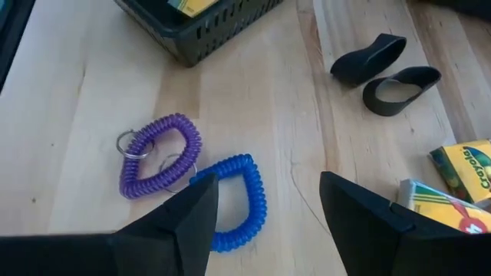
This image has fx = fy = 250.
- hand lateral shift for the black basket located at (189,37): left 46 mm
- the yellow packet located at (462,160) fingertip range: 129 mm
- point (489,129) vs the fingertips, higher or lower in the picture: higher
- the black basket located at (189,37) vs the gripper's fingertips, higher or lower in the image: higher
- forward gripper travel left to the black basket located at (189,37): 59 mm
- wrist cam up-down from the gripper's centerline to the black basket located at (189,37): up 60 mm
